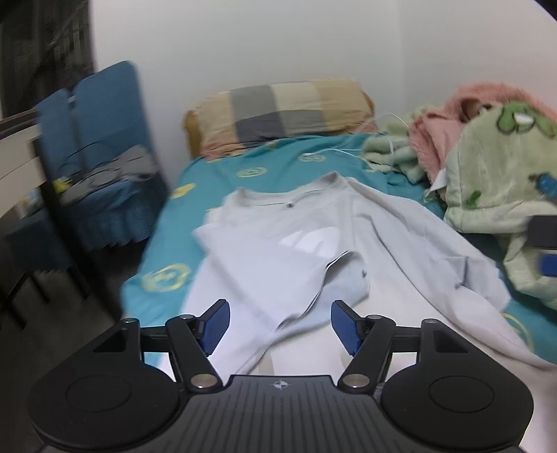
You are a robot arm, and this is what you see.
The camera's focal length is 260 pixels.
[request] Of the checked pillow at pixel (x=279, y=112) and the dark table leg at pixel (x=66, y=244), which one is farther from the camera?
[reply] The more distant is the checked pillow.
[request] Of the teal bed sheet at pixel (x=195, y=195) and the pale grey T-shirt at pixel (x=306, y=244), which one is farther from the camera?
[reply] The more distant is the teal bed sheet.
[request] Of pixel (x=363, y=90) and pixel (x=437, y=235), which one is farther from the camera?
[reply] The more distant is pixel (x=363, y=90).
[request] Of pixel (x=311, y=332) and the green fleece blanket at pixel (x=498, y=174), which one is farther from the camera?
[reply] The more distant is the green fleece blanket at pixel (x=498, y=174).
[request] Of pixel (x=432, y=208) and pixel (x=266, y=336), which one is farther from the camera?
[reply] The more distant is pixel (x=432, y=208).
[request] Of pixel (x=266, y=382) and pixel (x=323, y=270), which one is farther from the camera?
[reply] The more distant is pixel (x=323, y=270).
